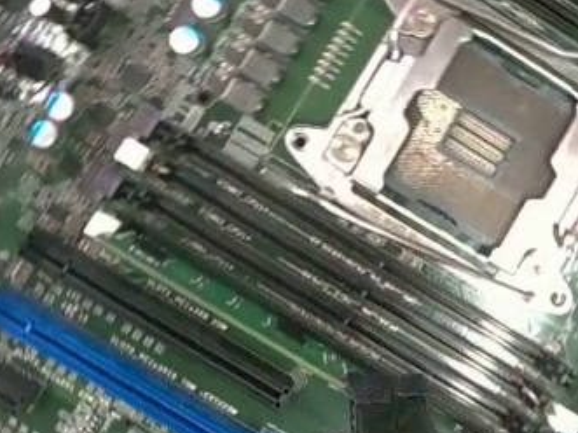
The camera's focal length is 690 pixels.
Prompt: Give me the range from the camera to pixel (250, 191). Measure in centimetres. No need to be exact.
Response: 21 centimetres

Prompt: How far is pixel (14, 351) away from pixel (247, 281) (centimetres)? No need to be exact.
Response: 7 centimetres

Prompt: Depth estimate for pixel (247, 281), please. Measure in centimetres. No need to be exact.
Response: 22 centimetres

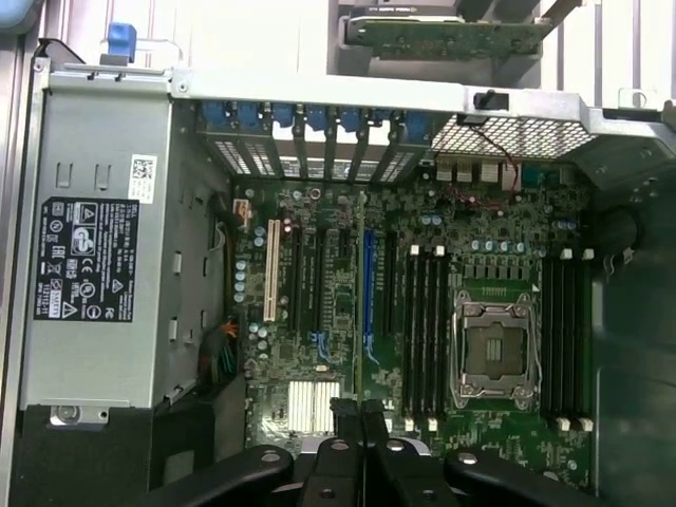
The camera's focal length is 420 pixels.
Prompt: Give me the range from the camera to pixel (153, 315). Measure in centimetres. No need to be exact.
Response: 22 centimetres

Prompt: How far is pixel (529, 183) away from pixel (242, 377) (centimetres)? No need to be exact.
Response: 30 centimetres

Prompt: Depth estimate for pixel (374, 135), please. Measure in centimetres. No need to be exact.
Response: 27 centimetres

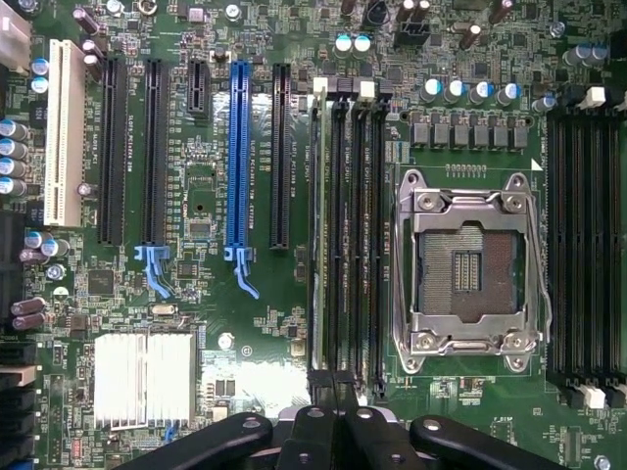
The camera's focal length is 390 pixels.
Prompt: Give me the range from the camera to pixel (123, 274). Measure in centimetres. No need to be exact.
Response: 19 centimetres

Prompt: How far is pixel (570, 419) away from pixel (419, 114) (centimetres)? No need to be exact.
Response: 18 centimetres

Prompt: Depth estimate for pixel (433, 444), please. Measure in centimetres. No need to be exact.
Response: 9 centimetres

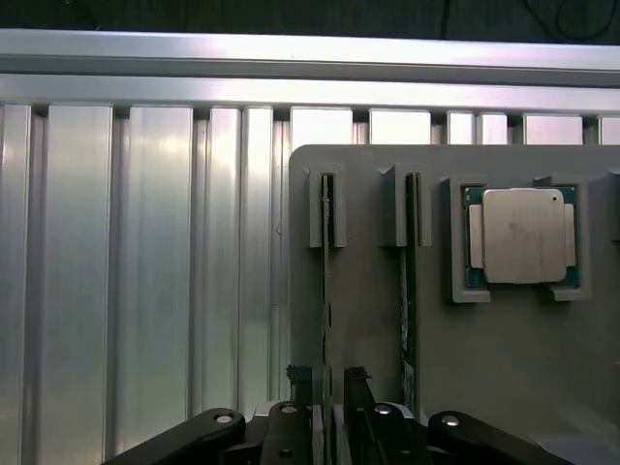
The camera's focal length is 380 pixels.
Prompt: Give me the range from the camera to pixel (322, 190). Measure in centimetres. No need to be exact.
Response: 16 centimetres

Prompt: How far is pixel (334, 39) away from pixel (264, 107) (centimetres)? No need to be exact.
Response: 5 centimetres

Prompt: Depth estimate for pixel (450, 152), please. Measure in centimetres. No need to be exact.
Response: 19 centimetres

